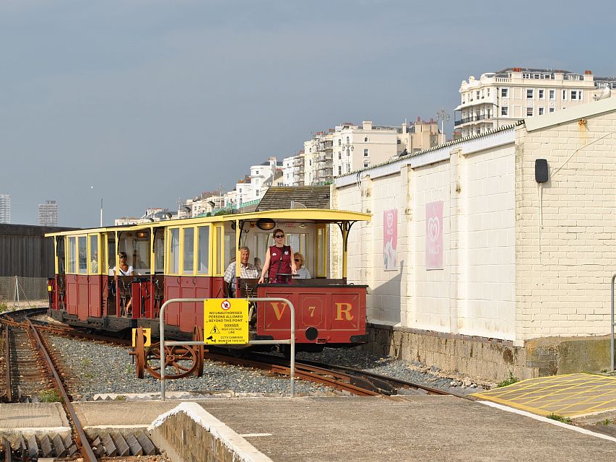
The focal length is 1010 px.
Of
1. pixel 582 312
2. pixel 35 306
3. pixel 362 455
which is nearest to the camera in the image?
pixel 362 455

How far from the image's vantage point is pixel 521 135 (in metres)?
14.5

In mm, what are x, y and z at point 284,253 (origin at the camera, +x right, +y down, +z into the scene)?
(-405, 387, 17252)

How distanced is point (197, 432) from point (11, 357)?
41.6 feet

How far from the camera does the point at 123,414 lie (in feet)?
34.9

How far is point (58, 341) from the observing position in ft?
82.9

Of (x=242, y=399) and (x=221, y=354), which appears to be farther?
(x=221, y=354)

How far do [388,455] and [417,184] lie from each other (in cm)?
1144

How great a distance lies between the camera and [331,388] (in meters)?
14.1

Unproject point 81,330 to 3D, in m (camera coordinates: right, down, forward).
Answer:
(-6.36, 2.81, 28.55)

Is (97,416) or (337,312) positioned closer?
(97,416)

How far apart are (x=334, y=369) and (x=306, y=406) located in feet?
21.7

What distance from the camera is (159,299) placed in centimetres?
2081

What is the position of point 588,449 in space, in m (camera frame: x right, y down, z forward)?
(2.20, 1.71, 7.94)

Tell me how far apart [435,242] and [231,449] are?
10.5 metres

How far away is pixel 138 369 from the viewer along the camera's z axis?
592 inches

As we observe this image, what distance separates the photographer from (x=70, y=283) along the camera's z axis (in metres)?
27.5

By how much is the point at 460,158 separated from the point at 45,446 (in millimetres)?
9161

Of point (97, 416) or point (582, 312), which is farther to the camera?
point (582, 312)

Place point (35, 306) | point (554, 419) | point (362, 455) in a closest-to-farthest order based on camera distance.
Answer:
1. point (362, 455)
2. point (554, 419)
3. point (35, 306)

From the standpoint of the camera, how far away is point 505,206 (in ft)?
49.3

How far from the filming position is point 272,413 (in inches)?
377

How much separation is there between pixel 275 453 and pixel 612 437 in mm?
3073
